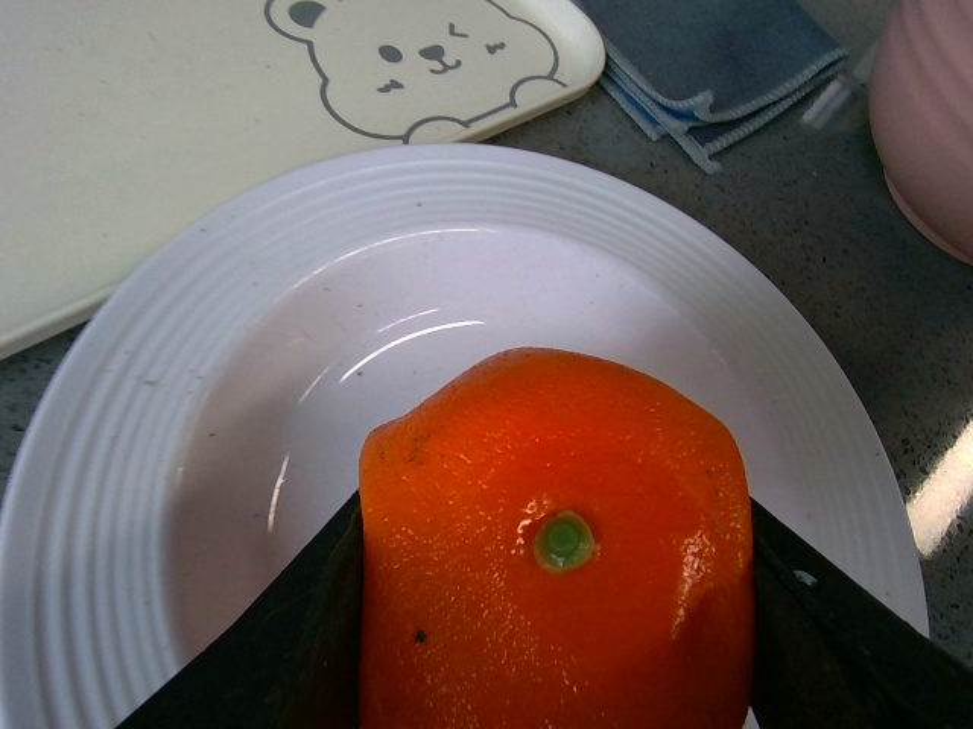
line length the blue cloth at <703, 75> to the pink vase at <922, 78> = 86 millimetres.
